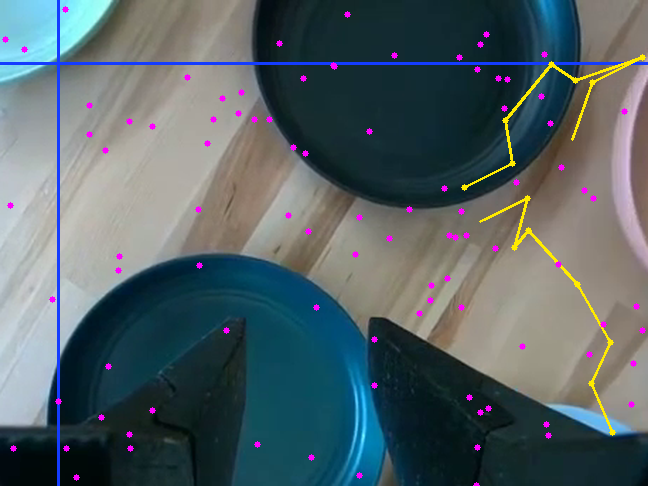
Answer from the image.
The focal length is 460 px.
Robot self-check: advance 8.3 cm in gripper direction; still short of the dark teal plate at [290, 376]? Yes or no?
Yes

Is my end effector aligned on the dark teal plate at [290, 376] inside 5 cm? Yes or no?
No

